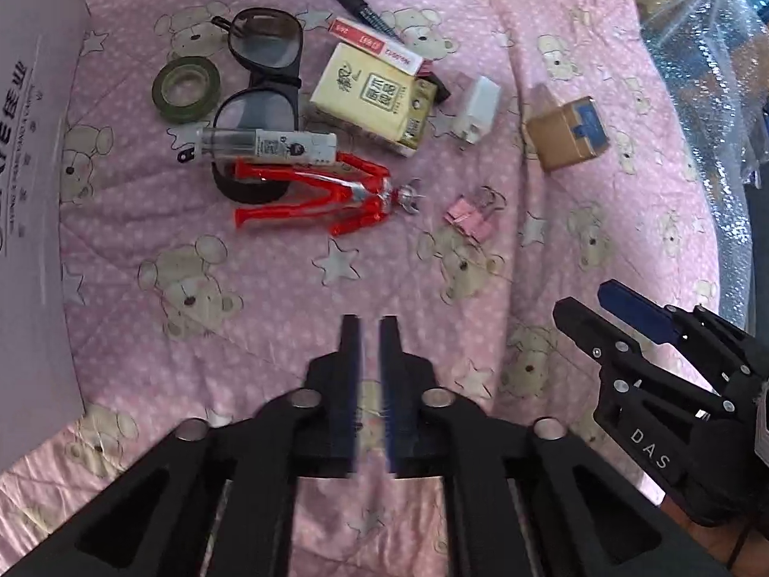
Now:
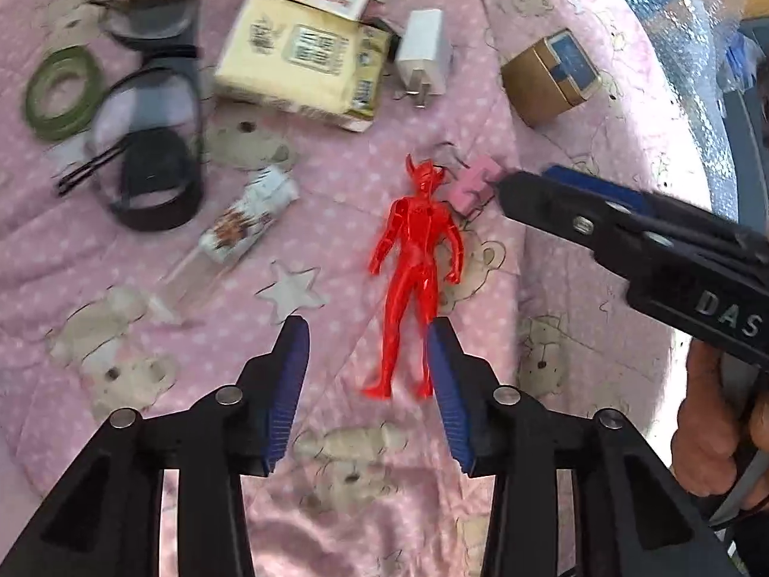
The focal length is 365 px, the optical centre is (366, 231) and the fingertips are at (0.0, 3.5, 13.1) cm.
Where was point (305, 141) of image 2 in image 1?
[365, 156]
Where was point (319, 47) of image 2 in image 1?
[385, 91]
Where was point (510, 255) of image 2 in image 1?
[508, 266]
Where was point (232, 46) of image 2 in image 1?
[323, 82]
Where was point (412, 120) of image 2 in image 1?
[444, 154]
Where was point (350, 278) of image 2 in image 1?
[382, 262]
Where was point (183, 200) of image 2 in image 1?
[272, 185]
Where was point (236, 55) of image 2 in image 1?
[325, 89]
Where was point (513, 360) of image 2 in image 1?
[500, 358]
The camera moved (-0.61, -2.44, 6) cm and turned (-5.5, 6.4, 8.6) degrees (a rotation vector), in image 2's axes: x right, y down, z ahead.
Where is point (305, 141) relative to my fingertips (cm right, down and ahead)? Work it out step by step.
Match in image 1: (365, 156)
Lens distortion: too large to triangulate
Estimated depth: about 16.9 cm
Right of the camera: about -2.9 cm
Down from the camera: about -4.3 cm
Offset = (right, down, depth) - fingertips = (-2.9, -4.3, 16.9) - (0.0, 3.5, 13.1) = (-2.9, -7.8, 3.8) cm
Would closing now pinch that exact spot? no
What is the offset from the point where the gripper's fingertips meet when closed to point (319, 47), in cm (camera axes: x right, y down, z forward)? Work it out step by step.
Match in image 1: (385, 91)
Lens distortion: too large to triangulate
Estimated depth: about 15.2 cm
Right of the camera: about -2.1 cm
Down from the camera: about -8.4 cm
Offset = (right, down, depth) - fingertips = (-2.1, -8.4, 15.2) - (0.0, 3.5, 13.1) = (-2.1, -11.9, 2.1) cm
Would closing now pinch that exact spot? no
